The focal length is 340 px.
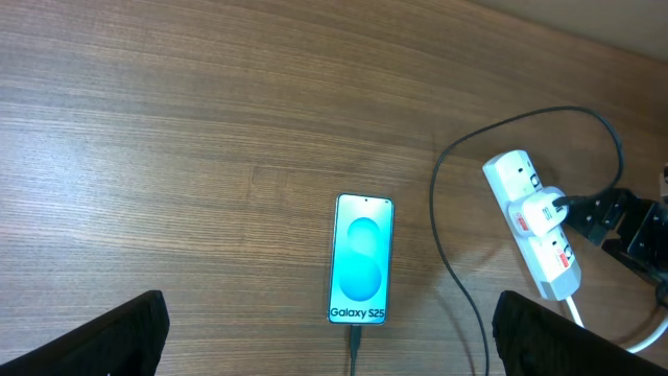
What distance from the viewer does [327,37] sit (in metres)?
0.424

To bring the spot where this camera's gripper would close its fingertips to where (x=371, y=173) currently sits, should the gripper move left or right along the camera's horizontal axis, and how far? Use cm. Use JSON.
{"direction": "right", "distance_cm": 4.6}

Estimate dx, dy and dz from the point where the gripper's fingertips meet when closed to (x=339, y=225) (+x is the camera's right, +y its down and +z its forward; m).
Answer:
(0.007, 0.008, 0.296)

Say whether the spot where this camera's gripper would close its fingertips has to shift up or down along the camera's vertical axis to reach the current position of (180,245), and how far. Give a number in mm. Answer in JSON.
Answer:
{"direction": "down", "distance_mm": 25}

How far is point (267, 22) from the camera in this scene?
40.5cm

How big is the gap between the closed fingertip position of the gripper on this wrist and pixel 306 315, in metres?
0.301

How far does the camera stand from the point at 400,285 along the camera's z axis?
409mm

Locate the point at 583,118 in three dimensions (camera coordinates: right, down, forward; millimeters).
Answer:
(393, -111, 527)

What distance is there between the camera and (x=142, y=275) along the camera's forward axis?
0.336 m

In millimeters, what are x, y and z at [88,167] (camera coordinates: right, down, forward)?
(-246, -21, 335)

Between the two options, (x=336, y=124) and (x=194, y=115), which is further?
(x=336, y=124)

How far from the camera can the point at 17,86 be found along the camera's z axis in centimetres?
32.8

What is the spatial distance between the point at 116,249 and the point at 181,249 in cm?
6.0

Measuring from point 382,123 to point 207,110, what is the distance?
0.209 meters

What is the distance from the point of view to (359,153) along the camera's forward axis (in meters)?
0.416

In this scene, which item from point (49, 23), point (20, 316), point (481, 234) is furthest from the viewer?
point (481, 234)

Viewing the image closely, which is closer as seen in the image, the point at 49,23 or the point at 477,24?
the point at 49,23

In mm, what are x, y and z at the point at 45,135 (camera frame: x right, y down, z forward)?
(-284, -53, 329)

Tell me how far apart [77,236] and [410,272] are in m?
0.359

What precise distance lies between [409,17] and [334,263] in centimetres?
34.4

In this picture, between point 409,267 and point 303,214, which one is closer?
point 303,214

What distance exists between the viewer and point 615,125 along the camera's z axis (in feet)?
1.788

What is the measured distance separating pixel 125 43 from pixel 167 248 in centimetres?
22.3

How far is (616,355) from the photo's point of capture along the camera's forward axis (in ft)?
0.195

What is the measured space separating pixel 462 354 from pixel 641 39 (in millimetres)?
586

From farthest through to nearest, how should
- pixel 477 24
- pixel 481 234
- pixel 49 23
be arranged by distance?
pixel 477 24 → pixel 481 234 → pixel 49 23

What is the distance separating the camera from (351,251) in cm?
39.0
